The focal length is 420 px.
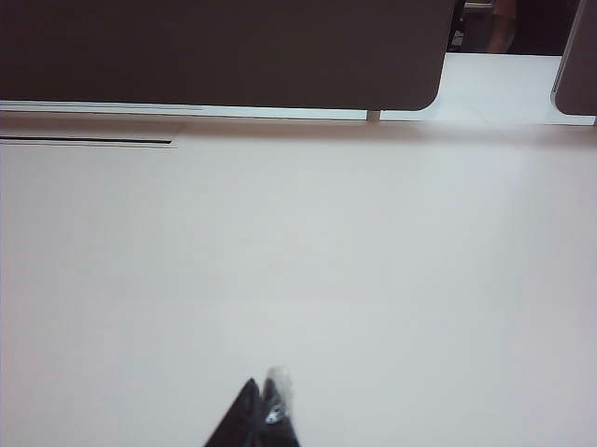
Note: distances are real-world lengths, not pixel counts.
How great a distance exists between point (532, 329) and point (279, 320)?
0.191 metres

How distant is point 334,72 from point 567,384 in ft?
1.800

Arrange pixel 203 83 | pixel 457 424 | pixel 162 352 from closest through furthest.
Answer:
pixel 457 424
pixel 162 352
pixel 203 83

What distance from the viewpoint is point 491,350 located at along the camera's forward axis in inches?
11.96

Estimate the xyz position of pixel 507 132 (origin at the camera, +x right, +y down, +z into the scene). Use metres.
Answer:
(0.350, -0.153, 0.710)

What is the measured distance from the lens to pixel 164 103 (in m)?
0.720

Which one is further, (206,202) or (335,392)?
(206,202)

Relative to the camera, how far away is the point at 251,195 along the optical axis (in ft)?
1.634

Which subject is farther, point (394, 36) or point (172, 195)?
point (394, 36)

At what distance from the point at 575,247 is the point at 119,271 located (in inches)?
16.96

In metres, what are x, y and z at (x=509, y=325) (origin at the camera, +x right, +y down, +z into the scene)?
(0.162, 0.078, 0.325)

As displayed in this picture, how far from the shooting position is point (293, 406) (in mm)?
262

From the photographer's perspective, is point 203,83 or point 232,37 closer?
point 232,37

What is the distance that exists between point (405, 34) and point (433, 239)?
1.249 ft

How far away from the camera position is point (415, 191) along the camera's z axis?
1.688 feet

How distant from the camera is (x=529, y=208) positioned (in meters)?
0.486

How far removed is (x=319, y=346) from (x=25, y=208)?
0.361 m

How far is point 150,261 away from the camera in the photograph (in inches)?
15.10

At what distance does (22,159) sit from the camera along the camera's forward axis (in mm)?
573

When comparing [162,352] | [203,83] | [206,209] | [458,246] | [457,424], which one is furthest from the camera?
[203,83]

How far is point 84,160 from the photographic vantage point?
1.881 ft

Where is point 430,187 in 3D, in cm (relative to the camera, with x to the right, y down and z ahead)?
(16.3, -4.5, 52.5)

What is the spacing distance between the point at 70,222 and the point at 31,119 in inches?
14.99
